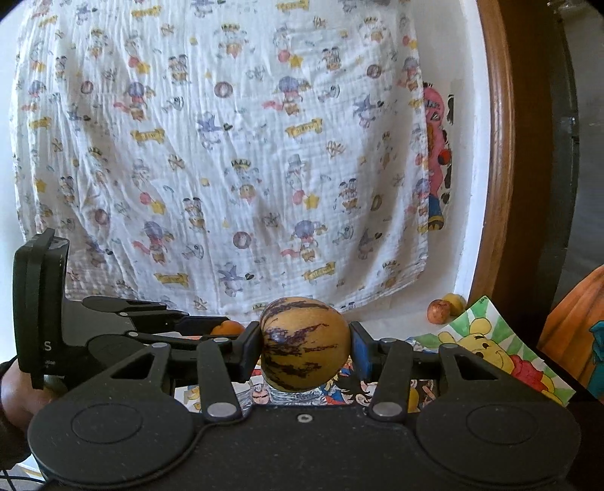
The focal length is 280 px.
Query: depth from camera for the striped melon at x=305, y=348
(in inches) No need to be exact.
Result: 5
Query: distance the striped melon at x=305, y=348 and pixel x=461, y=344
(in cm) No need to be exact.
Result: 63
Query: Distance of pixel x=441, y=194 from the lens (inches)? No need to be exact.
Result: 25
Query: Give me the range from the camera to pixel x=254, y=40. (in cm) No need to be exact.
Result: 42
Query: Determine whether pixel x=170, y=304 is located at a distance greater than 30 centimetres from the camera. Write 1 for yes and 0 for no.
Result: 1
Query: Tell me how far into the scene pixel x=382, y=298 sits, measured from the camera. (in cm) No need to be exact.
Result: 70
